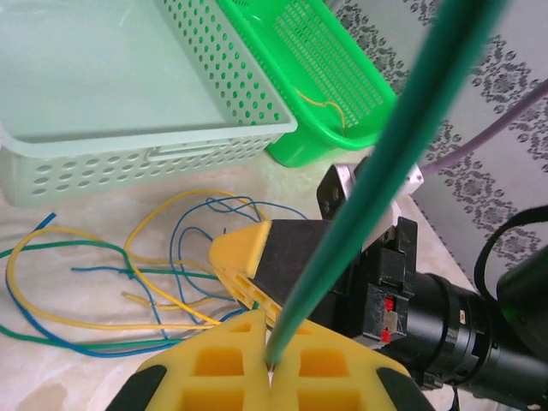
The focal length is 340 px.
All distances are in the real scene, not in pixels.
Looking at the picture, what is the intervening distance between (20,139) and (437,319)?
316 mm

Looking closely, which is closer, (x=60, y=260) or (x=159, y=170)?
(x=60, y=260)

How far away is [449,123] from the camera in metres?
0.60

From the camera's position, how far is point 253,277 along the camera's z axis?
0.17m

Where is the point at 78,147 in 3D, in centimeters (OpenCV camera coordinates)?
(-11.1, -3.6, 19.6)

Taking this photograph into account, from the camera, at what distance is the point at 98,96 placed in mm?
324

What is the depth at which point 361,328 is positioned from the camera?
14.2 cm

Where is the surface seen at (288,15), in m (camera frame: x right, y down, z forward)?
(0.036, -0.338, 0.587)

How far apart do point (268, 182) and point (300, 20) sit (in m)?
0.35

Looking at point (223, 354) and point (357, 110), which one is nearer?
point (223, 354)

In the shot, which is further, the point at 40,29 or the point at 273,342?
the point at 40,29

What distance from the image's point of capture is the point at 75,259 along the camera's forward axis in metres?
0.24

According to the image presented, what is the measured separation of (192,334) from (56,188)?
0.481 ft

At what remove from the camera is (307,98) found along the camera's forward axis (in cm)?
55.6

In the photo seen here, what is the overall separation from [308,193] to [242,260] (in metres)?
0.28

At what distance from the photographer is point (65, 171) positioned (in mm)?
221

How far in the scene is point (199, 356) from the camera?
0.228 feet
